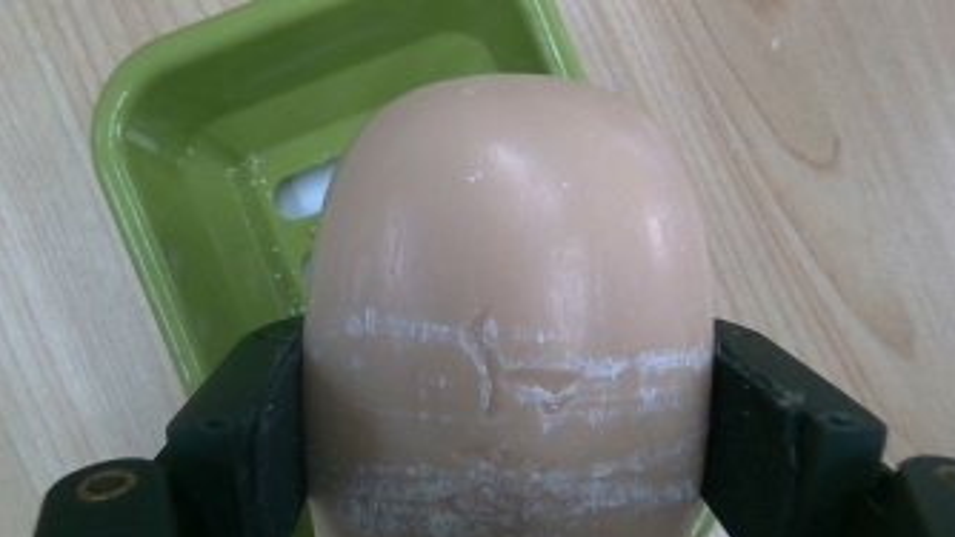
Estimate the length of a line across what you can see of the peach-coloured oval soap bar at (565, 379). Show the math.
Real size ≈ 5.5 cm
Endpoints: (304, 379), (707, 379)
Size in pixels = 707 − 304 = 403 px
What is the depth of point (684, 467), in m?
0.084
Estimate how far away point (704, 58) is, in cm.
15.0
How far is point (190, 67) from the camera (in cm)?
11.6
